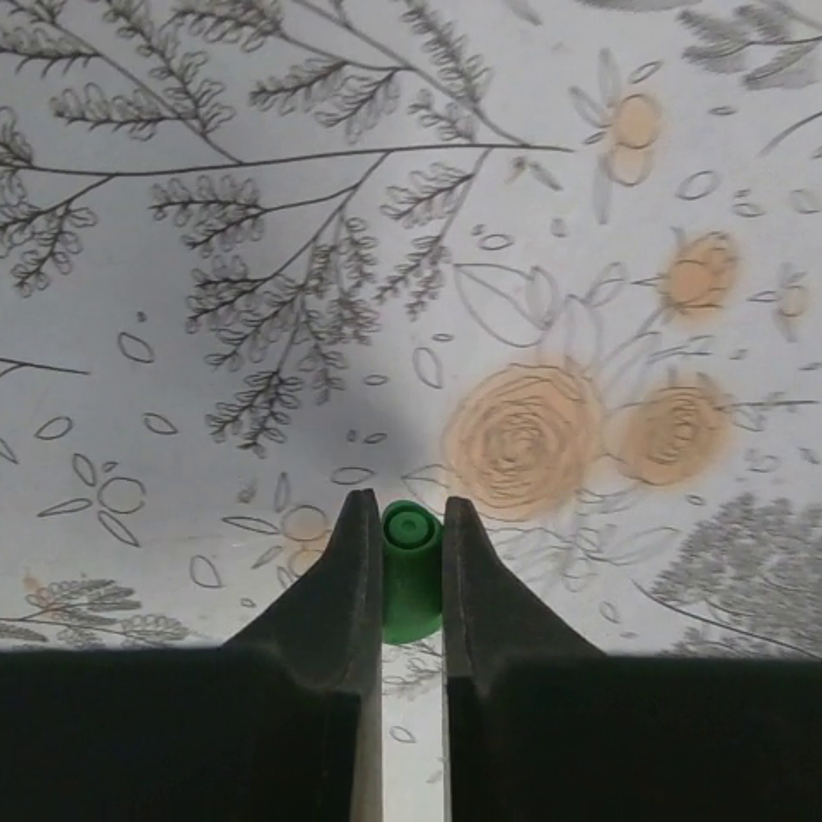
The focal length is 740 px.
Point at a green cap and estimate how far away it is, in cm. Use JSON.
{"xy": [410, 523], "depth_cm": 13.6}
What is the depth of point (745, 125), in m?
0.157
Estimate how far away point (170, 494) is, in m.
0.144
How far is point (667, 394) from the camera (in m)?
0.175
